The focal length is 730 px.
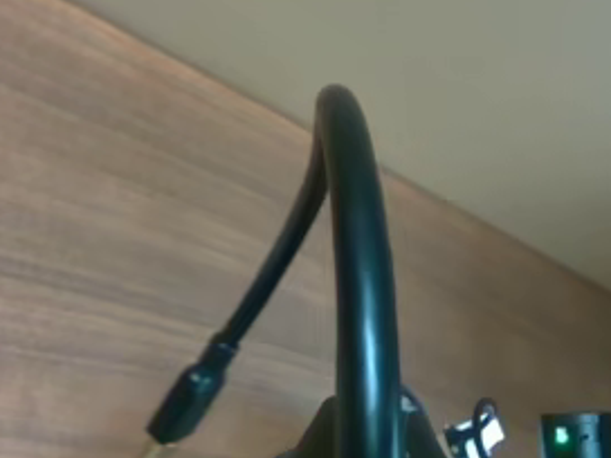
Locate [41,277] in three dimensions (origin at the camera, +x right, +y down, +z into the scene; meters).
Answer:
(-0.176, 0.032, 0.514)

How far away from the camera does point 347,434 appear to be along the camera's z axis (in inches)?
2.84

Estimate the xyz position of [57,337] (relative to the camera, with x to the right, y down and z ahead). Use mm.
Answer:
(-163, 72, 509)

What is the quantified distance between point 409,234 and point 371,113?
15.5cm

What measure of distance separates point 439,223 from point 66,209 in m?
0.447

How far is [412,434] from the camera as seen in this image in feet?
0.265

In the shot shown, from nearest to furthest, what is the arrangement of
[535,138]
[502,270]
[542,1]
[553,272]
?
[542,1] → [535,138] → [502,270] → [553,272]

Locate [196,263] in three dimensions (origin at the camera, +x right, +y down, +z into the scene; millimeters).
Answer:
(-86, 27, 600)

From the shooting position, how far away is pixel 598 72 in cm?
63.8

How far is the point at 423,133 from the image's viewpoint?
0.740 metres

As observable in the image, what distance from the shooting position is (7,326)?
49.0 centimetres

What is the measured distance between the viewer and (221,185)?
643mm

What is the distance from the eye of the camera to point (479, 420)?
571 mm

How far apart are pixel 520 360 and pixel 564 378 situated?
10.0 centimetres

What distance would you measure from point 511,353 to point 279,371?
1.174ft

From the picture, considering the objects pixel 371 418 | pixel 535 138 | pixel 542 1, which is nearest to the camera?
pixel 371 418

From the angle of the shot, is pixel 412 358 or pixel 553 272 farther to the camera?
pixel 553 272

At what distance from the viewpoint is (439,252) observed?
2.718 ft

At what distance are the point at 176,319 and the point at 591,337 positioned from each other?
2.198ft

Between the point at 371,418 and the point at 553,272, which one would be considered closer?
the point at 371,418

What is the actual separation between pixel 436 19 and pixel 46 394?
40.3cm

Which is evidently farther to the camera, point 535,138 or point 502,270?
point 502,270

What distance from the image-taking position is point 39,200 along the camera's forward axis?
0.528 meters
